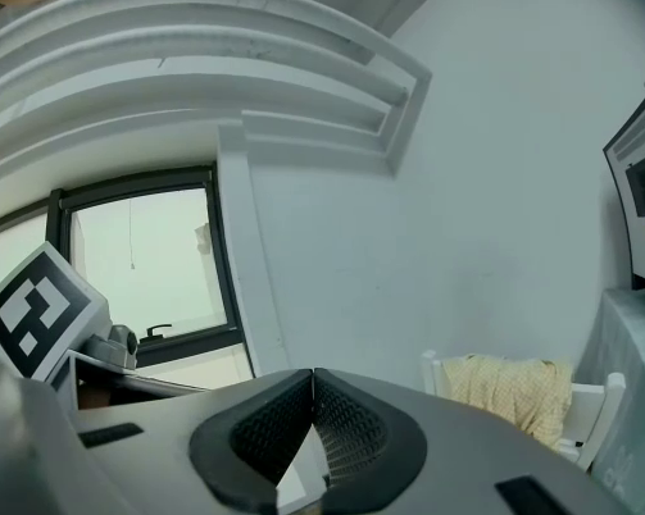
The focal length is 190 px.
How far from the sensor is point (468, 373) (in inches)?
9.68

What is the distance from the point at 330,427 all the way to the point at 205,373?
1.00 meters

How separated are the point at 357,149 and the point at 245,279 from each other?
1.01 m

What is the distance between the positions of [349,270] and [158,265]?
912 mm

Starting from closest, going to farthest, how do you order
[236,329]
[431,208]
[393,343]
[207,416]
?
[207,416], [236,329], [393,343], [431,208]

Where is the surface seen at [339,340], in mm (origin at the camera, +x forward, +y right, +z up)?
(796, 75, -359)

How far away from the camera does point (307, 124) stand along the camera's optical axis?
98.2 centimetres

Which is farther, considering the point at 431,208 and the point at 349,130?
the point at 349,130

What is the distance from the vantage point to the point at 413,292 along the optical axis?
1070 mm

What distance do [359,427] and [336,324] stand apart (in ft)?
2.55

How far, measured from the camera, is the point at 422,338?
1.05m

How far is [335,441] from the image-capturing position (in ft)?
0.23

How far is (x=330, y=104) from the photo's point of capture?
1.01 m

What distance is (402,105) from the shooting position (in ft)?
3.42

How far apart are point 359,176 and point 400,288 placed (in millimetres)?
674

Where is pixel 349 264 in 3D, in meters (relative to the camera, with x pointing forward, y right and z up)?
(0.899, 0.126, -0.032)

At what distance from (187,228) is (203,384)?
78.1cm

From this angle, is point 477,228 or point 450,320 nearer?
point 477,228

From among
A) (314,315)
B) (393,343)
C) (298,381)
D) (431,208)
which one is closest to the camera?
(298,381)

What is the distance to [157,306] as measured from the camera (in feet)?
2.32

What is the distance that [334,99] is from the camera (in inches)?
38.70

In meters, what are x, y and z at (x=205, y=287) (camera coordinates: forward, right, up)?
(0.846, -0.570, -0.140)
